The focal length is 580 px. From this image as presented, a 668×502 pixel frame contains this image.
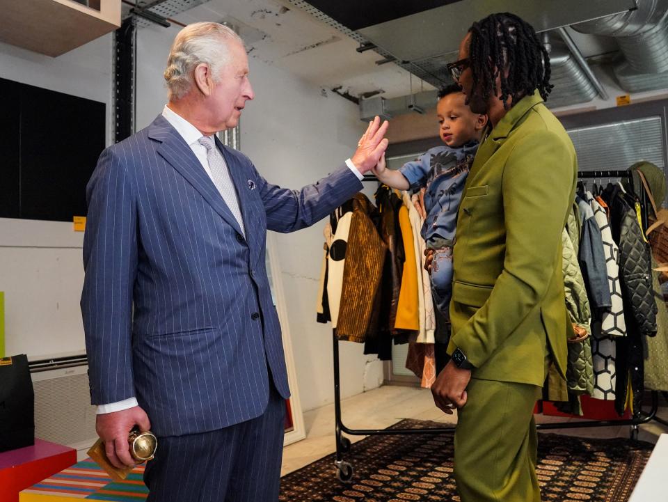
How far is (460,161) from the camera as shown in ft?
6.55

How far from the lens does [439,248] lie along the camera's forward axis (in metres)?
1.79

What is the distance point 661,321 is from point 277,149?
9.32 ft

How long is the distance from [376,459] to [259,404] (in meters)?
2.11

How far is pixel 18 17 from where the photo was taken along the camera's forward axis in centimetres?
247

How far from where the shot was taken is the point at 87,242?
1.31m

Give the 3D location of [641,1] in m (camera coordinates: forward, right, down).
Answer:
(2.94, 1.55, -1.25)

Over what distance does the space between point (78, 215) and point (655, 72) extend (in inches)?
148

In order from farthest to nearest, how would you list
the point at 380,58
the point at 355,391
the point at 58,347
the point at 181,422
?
the point at 355,391, the point at 380,58, the point at 58,347, the point at 181,422

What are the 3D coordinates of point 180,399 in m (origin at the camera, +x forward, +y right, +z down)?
(1.27, -0.33, 0.32)

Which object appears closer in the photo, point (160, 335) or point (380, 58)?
point (160, 335)

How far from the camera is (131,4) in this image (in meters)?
3.30

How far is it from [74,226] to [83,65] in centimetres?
87

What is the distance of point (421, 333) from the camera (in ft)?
9.25

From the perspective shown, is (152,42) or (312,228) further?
(312,228)

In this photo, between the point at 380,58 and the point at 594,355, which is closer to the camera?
the point at 594,355

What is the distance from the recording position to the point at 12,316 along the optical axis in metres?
2.79

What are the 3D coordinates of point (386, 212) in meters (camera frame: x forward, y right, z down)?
(3.05, 0.27, -0.20)

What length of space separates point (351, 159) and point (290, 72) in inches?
122

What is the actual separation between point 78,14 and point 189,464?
2.03 m

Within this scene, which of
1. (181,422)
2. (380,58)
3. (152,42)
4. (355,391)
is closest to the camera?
(181,422)

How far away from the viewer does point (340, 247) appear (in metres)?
2.93

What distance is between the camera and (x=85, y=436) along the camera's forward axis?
9.66ft
